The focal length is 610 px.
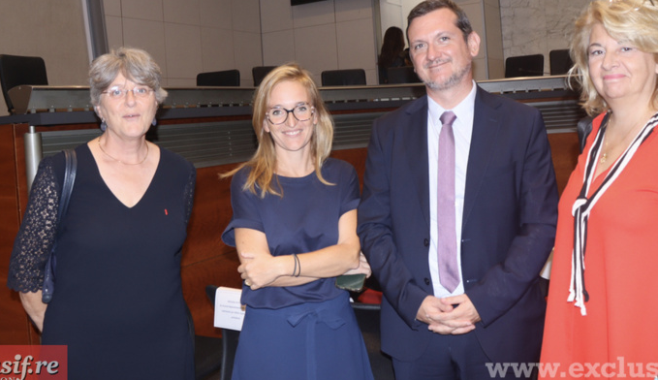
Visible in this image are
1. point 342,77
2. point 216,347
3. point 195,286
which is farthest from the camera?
point 342,77

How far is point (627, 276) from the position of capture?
1608 mm

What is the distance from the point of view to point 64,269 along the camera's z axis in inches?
75.8

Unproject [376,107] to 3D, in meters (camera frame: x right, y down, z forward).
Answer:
(0.39, -0.68, 5.02)

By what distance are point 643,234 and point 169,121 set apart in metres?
2.58

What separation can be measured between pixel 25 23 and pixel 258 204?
6266mm

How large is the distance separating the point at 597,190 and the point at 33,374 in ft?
8.22

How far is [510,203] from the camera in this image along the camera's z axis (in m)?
1.90

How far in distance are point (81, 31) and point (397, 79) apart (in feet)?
14.4

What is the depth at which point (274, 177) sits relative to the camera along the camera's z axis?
6.74 ft

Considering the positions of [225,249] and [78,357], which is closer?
[78,357]

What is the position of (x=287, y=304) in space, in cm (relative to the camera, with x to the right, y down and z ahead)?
(-13, 36, 194)

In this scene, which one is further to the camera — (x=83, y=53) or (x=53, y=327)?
(x=83, y=53)

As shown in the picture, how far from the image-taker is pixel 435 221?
194 cm

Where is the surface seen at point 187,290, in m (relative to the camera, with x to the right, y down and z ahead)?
(-0.80, 0.57, 3.46)

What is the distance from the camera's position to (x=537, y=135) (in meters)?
1.94

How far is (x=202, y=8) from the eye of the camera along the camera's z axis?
29.9 feet

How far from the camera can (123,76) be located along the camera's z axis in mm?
2022

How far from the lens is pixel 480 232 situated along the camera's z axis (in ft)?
6.15

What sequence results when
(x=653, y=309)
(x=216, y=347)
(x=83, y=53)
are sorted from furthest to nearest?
(x=83, y=53) > (x=216, y=347) > (x=653, y=309)

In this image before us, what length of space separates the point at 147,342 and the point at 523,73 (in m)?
5.57

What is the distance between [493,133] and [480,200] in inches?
8.8

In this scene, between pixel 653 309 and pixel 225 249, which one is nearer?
pixel 653 309
